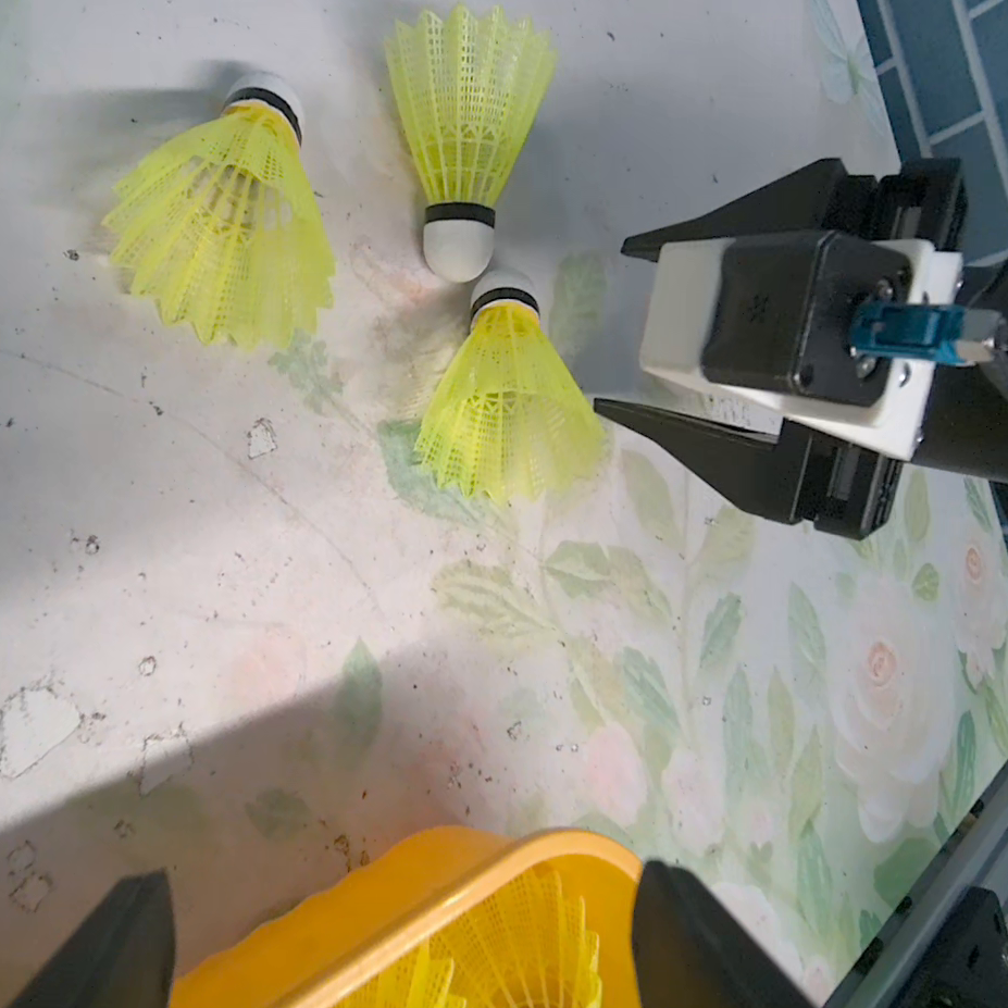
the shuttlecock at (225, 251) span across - 57 millimeters
